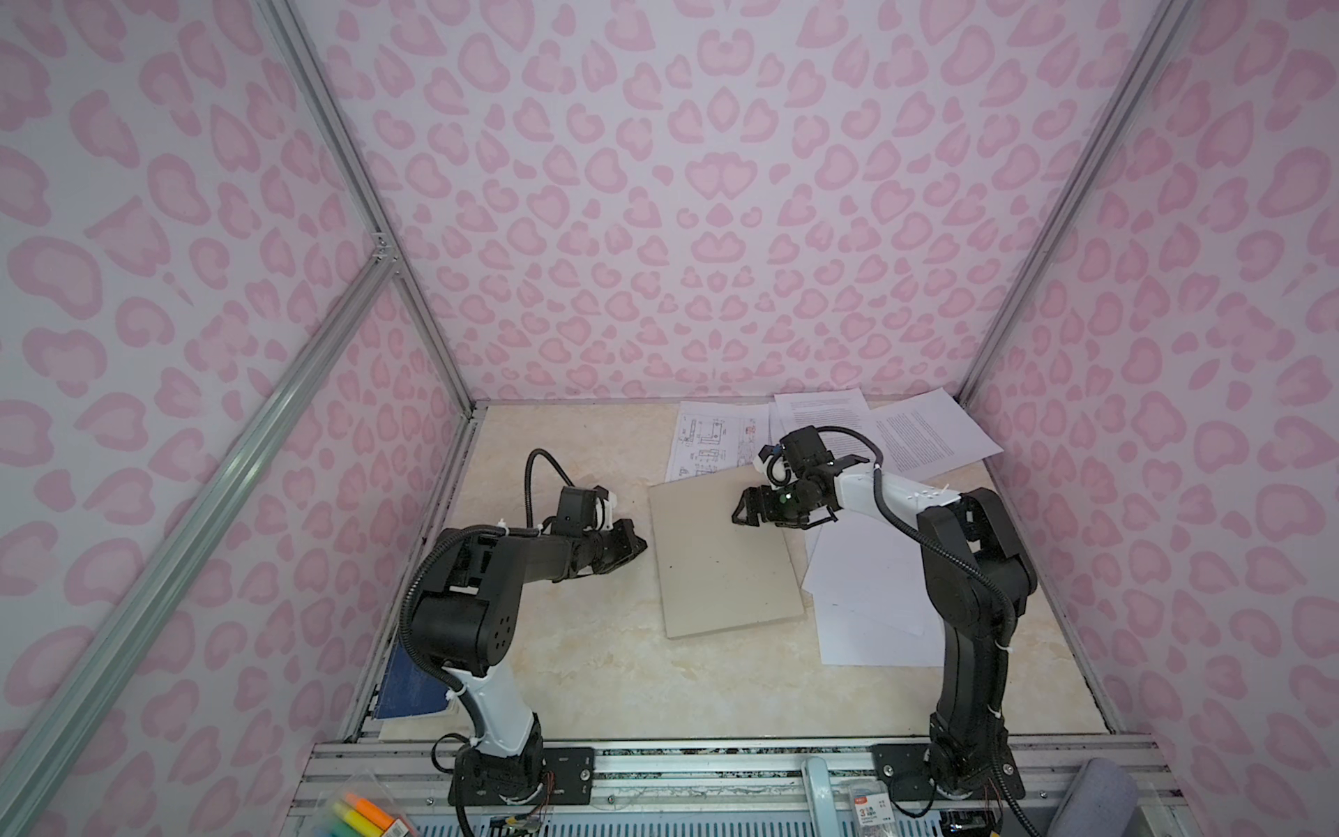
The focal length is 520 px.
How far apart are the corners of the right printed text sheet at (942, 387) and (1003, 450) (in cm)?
20.3
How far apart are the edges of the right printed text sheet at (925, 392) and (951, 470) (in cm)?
21.6
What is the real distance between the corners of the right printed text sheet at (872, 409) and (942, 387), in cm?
19.3
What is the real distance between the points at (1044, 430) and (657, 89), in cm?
92.6
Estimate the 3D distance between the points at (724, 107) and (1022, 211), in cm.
55.9
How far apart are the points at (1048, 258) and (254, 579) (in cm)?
136.3
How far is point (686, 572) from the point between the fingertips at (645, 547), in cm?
10.3
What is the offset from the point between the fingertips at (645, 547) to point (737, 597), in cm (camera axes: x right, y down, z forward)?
16.8, 7.5, -6.9
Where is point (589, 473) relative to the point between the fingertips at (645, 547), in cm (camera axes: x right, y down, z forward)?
-12.8, -13.2, 11.7
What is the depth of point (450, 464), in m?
1.18
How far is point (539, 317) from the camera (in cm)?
109.5
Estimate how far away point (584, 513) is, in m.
0.83
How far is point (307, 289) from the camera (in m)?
0.78
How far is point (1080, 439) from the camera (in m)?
0.92
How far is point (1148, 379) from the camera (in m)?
0.78
